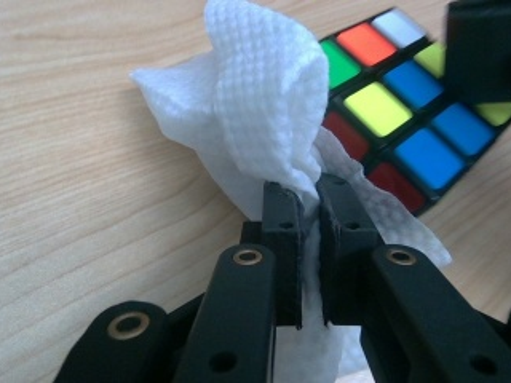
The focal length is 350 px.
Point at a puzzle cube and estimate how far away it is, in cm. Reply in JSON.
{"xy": [403, 120], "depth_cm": 9.2}
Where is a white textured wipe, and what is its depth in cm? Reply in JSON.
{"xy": [265, 102], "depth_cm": 7.0}
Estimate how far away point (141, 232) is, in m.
0.12
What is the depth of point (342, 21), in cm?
20.8
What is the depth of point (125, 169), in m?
0.13
